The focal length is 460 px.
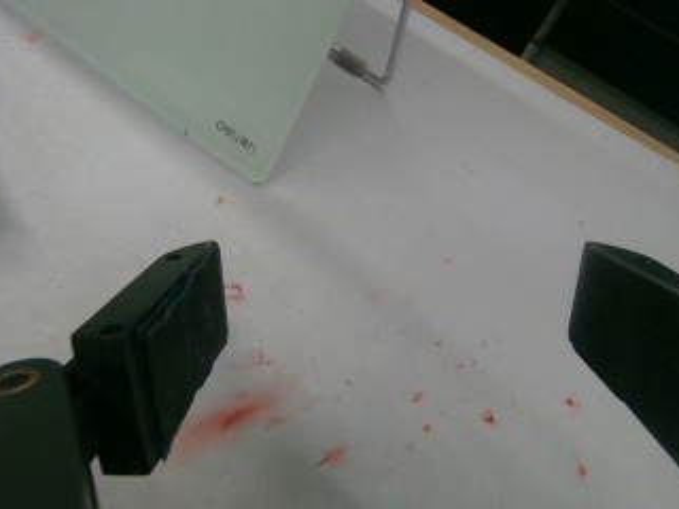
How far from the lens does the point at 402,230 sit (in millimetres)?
211

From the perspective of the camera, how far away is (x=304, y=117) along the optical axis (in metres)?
0.25

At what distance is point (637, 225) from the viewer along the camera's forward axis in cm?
27.6

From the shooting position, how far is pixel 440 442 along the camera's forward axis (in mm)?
149

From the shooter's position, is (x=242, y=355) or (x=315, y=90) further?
(x=315, y=90)

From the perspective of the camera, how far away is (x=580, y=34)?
4.259ft

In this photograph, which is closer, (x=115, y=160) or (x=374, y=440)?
(x=374, y=440)

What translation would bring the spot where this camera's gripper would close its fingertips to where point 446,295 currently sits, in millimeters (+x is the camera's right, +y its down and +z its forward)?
(31, 11, 81)

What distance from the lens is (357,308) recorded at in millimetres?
175

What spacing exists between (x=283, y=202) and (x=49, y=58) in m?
0.13

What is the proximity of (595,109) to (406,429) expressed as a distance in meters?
0.42

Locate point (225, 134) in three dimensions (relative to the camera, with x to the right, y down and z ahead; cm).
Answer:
(-4.9, -5.2, 20.2)

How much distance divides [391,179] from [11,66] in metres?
0.18

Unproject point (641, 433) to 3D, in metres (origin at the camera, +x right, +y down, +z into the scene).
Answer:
(0.118, 0.070, 0.173)

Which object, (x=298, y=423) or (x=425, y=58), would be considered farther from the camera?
(x=425, y=58)

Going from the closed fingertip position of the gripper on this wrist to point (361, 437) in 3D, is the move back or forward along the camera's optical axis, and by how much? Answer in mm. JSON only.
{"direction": "forward", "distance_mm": 31}

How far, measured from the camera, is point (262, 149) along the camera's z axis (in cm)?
19.7

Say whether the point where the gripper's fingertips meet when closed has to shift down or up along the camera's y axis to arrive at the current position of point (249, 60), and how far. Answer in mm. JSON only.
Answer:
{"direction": "up", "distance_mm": 85}

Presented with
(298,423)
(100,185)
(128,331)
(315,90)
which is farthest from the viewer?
(315,90)

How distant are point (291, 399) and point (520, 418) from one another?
3.28 inches

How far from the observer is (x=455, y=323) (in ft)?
0.60

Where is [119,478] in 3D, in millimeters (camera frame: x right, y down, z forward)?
(-55, 57, 119)

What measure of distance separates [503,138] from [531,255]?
105mm

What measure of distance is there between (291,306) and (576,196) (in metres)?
0.20

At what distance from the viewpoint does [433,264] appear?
0.20 metres

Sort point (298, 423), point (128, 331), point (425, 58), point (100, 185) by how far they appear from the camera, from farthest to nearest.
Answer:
point (425, 58) > point (100, 185) > point (298, 423) > point (128, 331)

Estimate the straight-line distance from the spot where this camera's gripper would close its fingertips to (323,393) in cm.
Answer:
5.7
